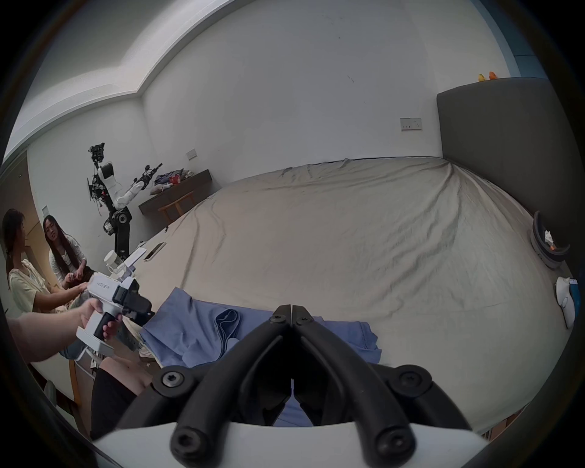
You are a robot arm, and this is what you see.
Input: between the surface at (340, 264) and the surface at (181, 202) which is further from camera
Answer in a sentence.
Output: The surface at (181, 202) is deeper.
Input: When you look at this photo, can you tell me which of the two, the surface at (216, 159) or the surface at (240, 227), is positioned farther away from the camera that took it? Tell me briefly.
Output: The surface at (216, 159), by depth.
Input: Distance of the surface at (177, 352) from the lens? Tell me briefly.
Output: 21.1 cm from the camera.
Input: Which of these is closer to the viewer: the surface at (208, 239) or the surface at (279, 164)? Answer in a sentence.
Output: The surface at (208, 239) is closer.
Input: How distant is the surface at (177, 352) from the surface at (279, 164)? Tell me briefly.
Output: Close to 150.1 cm.
